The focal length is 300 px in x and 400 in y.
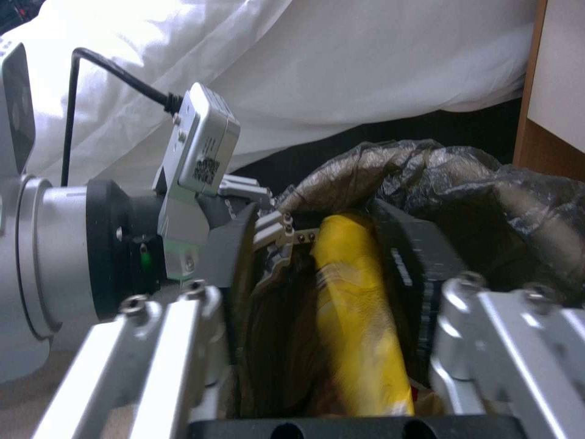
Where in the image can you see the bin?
(426,177)

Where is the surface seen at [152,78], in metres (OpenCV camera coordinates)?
(-0.161, -0.122, 0.338)

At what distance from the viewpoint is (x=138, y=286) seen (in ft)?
0.612

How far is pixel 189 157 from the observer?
0.176 metres

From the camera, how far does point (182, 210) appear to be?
7.32 inches

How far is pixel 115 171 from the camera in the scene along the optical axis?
0.364m

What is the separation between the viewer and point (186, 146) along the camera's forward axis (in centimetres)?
17.4

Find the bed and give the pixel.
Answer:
(340,61)

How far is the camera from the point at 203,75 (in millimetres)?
348

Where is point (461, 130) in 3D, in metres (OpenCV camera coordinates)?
(0.286, -0.113, 0.500)

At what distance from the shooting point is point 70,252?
0.161 meters

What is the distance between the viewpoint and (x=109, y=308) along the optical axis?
17.5 centimetres
